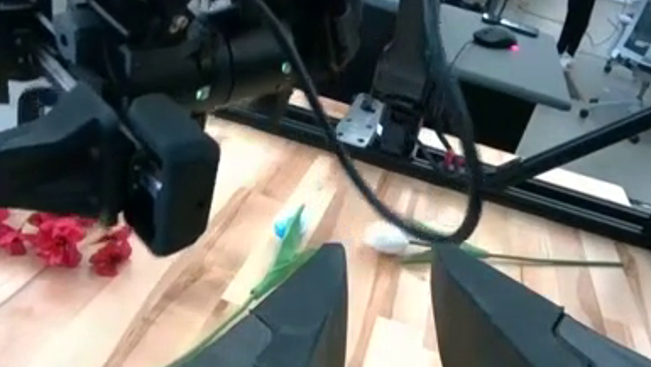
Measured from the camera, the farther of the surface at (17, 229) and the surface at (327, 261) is the surface at (17, 229).
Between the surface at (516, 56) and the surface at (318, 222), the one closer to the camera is the surface at (318, 222).
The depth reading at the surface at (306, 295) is 3.2 inches.
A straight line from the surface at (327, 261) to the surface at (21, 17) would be 9.2 inches long.
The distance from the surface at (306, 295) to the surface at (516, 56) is 45.7 inches.
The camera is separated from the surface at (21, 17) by 10.2 inches.
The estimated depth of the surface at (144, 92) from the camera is 9.5 inches.
